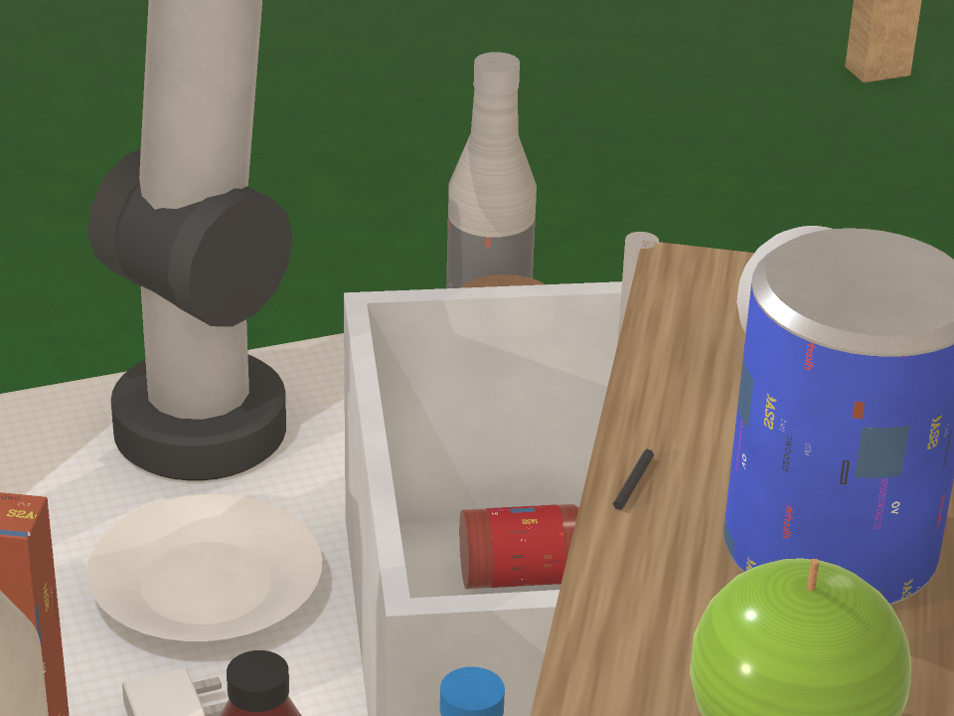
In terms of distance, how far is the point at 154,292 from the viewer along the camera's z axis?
1390 mm

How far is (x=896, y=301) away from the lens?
2.265 feet

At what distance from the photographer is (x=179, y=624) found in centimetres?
130.8

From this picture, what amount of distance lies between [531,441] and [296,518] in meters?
0.155

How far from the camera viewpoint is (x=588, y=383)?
1357 mm

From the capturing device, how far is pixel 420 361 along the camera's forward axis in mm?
1333

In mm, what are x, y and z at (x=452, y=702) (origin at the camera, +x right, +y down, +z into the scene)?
(-11, 158, 1008)

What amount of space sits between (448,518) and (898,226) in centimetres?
197.0

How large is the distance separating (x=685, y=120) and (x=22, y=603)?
2.505m

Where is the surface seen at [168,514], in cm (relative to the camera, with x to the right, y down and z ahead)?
(-19.5, 9.9, 138.3)

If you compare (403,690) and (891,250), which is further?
(403,690)

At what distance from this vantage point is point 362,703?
4.145 feet

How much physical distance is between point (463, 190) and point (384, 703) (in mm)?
467

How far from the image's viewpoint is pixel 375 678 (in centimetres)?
117.4

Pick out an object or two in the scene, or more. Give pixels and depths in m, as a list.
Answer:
- can (847, 409): 0.685 m

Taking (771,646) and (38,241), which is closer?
(771,646)

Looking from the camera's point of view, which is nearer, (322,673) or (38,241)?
(322,673)

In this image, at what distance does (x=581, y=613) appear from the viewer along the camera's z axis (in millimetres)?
730
